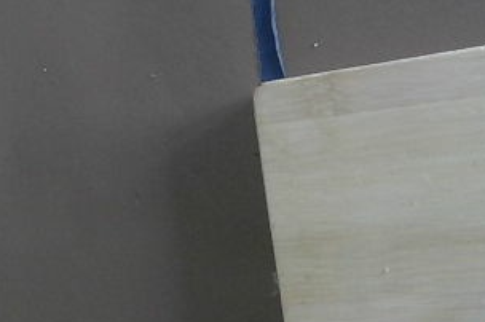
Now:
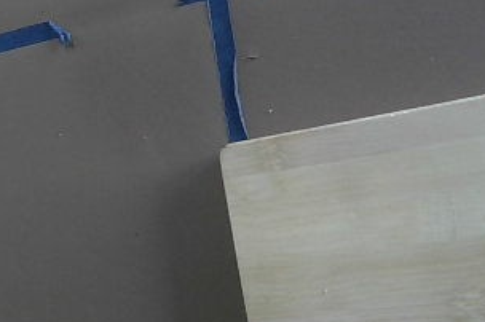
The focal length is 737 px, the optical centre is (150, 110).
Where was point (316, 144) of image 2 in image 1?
[381, 84]
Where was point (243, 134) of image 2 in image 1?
[280, 73]
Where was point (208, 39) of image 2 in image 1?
out of view
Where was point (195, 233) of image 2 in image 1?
[213, 195]
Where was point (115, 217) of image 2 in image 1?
[112, 173]
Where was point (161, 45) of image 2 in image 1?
out of view
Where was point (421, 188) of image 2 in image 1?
out of view
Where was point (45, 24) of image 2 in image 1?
out of view
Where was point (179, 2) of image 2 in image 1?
out of view
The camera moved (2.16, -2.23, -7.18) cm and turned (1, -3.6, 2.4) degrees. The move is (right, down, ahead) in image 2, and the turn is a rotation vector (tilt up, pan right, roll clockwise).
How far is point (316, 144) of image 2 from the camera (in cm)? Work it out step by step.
Same point in image 1: (381, 84)
Lens distortion: small
With the camera's turn undone = (381, 84) rotated by (-1, 3.6, -2.4) degrees = (432, 86)
Shift in x = 432 - 316 = 116 px
Pixels from centre = 432 - 150 = 282 px
Depth = (focal length * move right - pixels from centre * move ahead) / shift = (737 * 2.16 - 282 * (-7.18)) / 116 = (1591.92 - (-2024.76)) / 116 = 3616.68 / 116 = 31.2 cm
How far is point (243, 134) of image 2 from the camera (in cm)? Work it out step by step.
Same point in image 1: (280, 73)
Lens distortion: small
With the camera's turn undone = (280, 73) rotated by (-1, 3.6, -2.4) degrees = (327, 79)
Shift in x = 327 - 243 = 84 px
Pixels from centre = 327 - 150 = 177 px
Depth = (focal length * move right - pixels from centre * move ahead) / shift = (737 * 2.16 - 177 * (-7.18)) / 84 = (1591.92 - (-1270.86)) / 84 = 2862.78 / 84 = 34.1 cm
